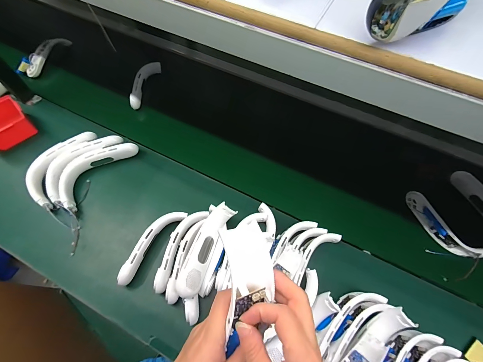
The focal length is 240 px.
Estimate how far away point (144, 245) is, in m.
0.535
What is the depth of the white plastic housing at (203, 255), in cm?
51.0
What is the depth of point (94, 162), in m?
0.615
